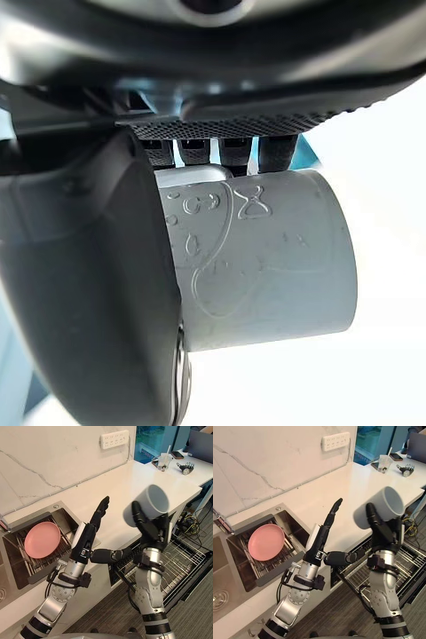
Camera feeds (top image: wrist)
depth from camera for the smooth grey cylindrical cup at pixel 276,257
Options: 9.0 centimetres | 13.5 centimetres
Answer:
9.0 centimetres
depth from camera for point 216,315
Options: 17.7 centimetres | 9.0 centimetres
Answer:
9.0 centimetres
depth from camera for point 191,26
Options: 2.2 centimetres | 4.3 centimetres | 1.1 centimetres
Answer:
4.3 centimetres
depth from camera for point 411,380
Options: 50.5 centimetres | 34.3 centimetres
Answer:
50.5 centimetres
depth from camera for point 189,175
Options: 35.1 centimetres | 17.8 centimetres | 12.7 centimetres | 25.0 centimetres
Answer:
12.7 centimetres
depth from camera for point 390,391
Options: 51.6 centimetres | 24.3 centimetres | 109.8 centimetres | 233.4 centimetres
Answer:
51.6 centimetres
